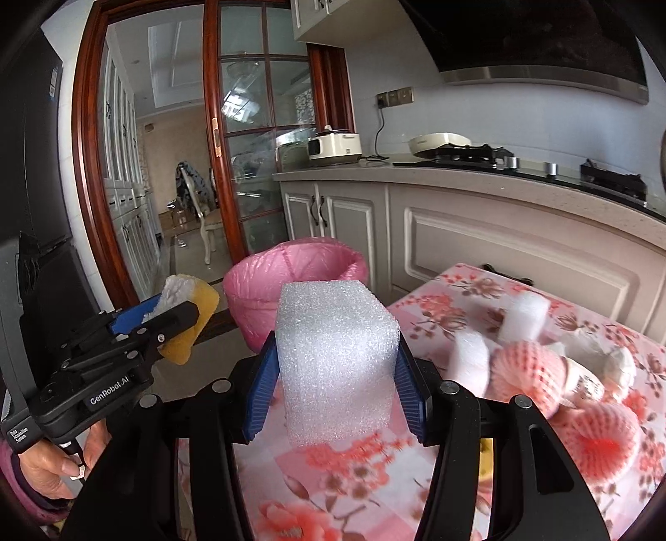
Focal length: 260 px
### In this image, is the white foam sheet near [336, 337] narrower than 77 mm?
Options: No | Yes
Yes

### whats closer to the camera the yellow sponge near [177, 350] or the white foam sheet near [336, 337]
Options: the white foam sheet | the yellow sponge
the white foam sheet

